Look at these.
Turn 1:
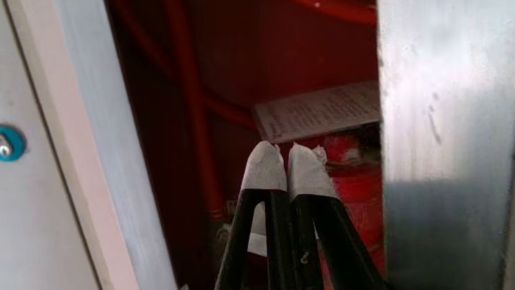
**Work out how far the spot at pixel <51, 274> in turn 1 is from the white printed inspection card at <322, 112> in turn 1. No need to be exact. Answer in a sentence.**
That's roughly 0.45 m.

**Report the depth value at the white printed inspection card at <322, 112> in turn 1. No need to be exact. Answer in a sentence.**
It's about 0.49 m away.

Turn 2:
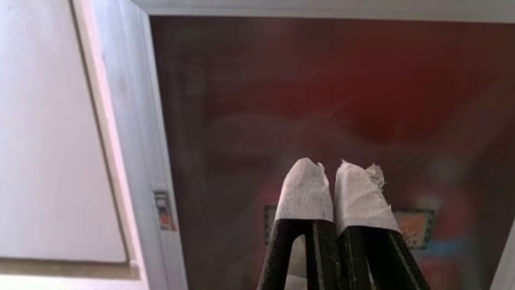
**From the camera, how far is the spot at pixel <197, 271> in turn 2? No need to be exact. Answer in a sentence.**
The spot at pixel <197, 271> in turn 2 sits about 1.05 m away.

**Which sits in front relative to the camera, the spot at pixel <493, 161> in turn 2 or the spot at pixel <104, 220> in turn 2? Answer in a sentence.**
The spot at pixel <493, 161> in turn 2 is the nearer one.

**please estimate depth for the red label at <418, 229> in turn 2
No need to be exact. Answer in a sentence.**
That's 0.96 m.

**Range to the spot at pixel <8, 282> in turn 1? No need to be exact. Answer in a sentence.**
Its depth is about 0.64 m.

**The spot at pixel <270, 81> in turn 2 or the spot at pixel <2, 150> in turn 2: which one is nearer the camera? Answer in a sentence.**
The nearer one is the spot at pixel <270, 81> in turn 2.

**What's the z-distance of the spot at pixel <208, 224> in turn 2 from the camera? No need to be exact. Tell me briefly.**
Around 0.98 m.

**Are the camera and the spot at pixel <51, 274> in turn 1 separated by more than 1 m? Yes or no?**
No.

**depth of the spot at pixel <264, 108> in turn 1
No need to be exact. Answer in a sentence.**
It's 0.52 m away.

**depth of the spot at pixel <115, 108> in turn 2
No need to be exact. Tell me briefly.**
About 0.87 m.

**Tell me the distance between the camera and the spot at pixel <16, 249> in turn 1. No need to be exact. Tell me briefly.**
Approximately 0.62 m.

